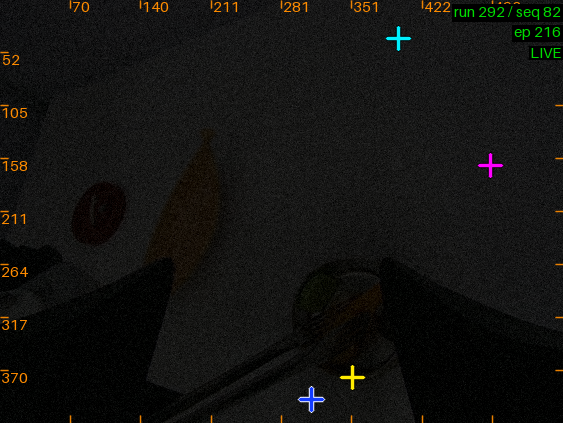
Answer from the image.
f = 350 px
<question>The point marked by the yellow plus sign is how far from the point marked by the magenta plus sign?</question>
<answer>258 mm</answer>
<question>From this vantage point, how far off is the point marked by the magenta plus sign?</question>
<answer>361 mm</answer>
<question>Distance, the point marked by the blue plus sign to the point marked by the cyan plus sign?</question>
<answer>467 mm</answer>
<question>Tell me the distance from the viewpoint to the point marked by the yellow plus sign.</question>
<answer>310 mm</answer>
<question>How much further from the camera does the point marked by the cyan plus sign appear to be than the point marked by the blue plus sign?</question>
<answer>105 mm</answer>
